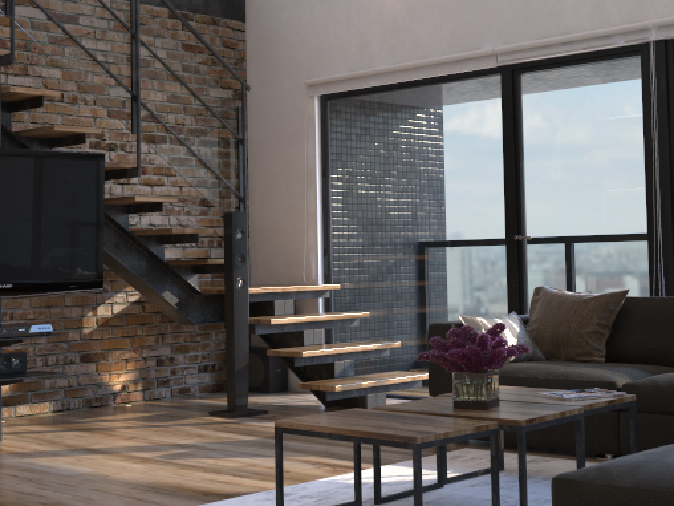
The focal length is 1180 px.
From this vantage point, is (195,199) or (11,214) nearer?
(11,214)

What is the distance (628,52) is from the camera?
646cm

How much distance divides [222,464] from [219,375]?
302cm

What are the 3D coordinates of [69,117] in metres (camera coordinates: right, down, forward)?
(-1.70, -0.86, 7.48)

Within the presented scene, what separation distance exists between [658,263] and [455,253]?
4.65 feet

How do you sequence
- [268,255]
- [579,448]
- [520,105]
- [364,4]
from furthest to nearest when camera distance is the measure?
[268,255], [364,4], [520,105], [579,448]

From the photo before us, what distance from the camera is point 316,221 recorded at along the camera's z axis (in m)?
8.08

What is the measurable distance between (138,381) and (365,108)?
2.35m

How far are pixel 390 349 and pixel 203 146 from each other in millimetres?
1843

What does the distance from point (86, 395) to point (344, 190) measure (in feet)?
7.04

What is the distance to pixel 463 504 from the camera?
14.1 ft

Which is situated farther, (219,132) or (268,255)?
(268,255)

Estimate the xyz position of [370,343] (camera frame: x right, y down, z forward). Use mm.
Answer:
(216, 571, 7522)

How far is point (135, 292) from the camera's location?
7829mm

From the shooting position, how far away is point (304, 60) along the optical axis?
8153 millimetres

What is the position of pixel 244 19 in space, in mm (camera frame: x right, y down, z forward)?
(-677, -1713, 8562)

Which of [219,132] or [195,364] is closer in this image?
[219,132]

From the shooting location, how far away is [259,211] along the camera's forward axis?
8484 millimetres

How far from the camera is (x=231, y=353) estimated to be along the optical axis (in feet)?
23.0

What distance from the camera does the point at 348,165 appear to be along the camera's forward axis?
796 centimetres

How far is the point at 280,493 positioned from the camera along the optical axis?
160 inches

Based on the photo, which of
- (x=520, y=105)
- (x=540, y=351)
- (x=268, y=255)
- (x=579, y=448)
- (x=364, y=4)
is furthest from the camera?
(x=268, y=255)

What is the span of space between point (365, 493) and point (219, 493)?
1.90 feet
